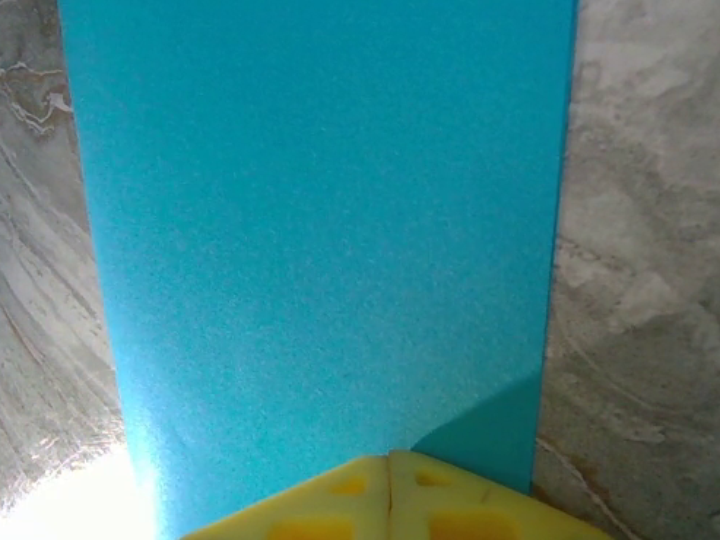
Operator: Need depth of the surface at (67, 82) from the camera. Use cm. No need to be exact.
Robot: 13 centimeters
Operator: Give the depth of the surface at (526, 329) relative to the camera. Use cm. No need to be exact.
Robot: 7 centimeters
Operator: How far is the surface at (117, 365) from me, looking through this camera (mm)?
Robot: 147 millimeters
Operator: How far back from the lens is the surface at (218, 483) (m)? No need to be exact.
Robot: 0.13 meters
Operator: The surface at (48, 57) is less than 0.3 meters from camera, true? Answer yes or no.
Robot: yes
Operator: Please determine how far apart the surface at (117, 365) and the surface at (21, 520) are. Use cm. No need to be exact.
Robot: 13 centimeters
